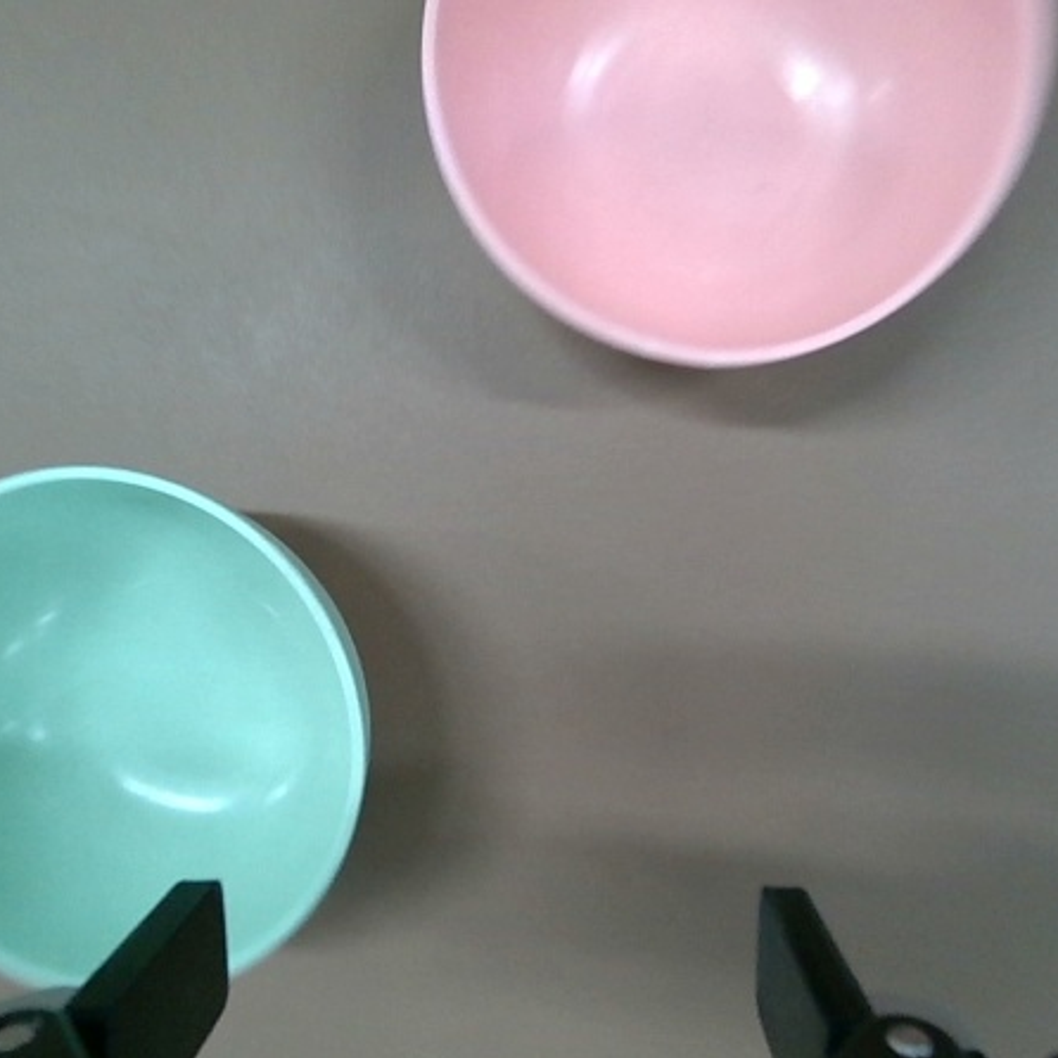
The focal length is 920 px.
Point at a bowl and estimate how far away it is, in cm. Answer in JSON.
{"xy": [715, 183], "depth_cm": 24.6}
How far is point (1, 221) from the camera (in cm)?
27.0
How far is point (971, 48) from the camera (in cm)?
20.9
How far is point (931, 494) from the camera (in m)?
0.259
